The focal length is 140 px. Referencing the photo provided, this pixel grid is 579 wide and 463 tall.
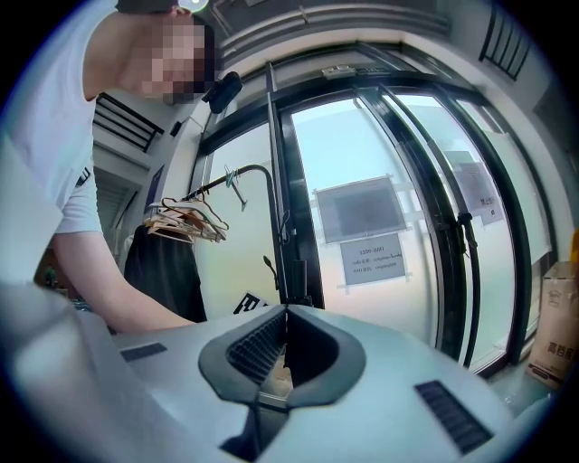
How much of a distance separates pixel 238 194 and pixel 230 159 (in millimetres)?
827

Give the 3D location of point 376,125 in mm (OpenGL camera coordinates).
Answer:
(566, 714, -648)

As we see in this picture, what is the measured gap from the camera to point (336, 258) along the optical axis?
63.3cm

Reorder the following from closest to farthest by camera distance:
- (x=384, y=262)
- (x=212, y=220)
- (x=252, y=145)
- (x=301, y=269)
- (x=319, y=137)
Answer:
(x=301, y=269), (x=384, y=262), (x=212, y=220), (x=319, y=137), (x=252, y=145)

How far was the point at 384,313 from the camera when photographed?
0.509 m

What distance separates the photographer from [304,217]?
715 millimetres

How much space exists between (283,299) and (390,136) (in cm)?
99.2

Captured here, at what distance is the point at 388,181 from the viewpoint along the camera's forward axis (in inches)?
23.28

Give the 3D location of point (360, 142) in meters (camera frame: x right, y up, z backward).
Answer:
(0.430, 0.563, -0.674)

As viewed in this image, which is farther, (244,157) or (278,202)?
(244,157)

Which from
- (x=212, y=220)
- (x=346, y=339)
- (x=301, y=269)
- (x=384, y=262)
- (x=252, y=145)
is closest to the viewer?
(x=346, y=339)

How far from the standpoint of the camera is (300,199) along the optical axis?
73.9cm

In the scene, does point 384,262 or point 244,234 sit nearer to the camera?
point 384,262

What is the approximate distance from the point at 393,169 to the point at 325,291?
73.7cm

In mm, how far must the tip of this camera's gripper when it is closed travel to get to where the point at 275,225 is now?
338

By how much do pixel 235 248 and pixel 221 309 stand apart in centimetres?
45.0

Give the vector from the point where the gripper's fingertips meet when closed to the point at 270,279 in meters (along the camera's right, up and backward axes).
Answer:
(-0.099, -0.194, -0.635)

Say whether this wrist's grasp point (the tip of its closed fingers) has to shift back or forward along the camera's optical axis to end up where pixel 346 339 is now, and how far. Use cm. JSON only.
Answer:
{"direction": "back", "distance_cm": 5.0}

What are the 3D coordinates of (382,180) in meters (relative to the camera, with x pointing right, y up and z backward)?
(0.486, 0.289, -0.605)

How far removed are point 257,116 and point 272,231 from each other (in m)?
1.237

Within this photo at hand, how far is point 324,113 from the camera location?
79.7 cm

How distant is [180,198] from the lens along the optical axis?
97.9 cm

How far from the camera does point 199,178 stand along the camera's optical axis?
3.746 feet

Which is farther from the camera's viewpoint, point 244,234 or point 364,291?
point 244,234

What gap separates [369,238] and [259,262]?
0.604 m

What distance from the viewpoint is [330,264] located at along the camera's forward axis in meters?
0.637

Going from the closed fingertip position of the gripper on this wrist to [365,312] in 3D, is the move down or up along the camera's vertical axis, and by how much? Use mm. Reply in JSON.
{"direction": "down", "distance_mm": 305}
